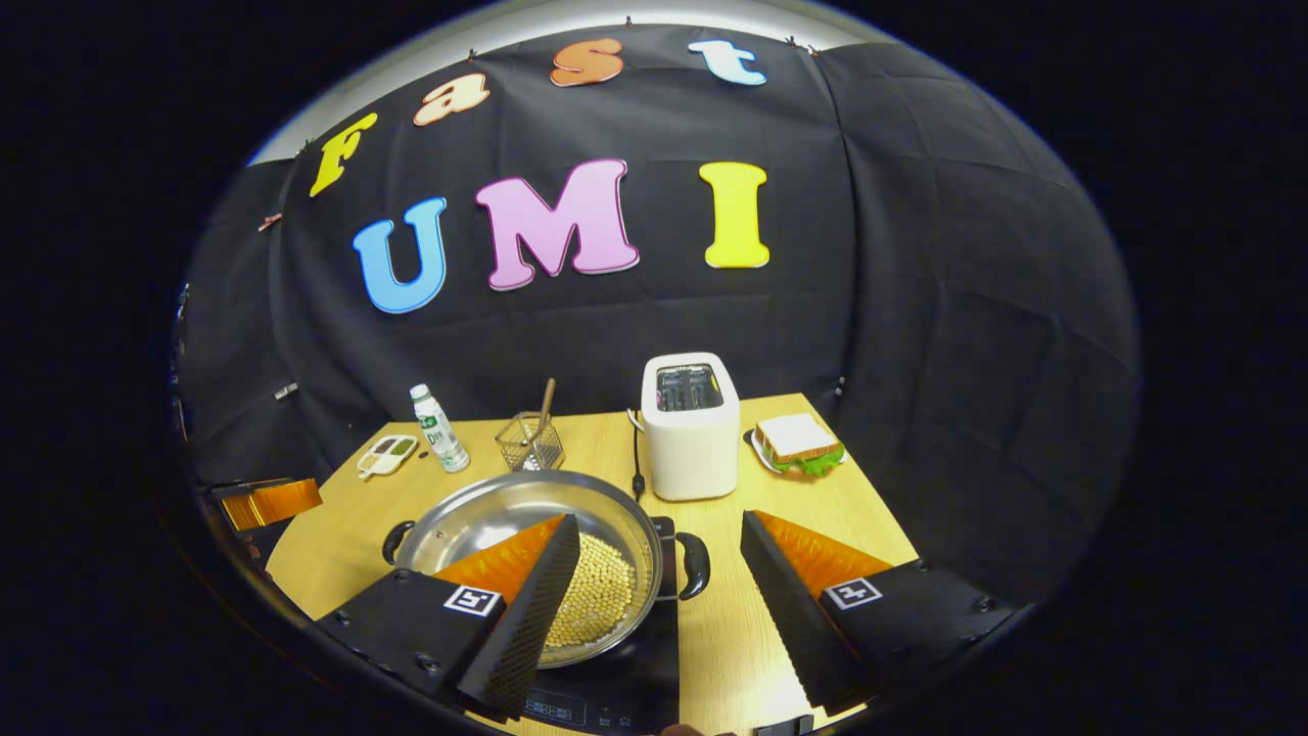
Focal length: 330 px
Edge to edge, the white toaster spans 11.4 cm.
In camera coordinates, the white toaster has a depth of 45.2 cm.
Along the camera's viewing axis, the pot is 34.3 cm out.
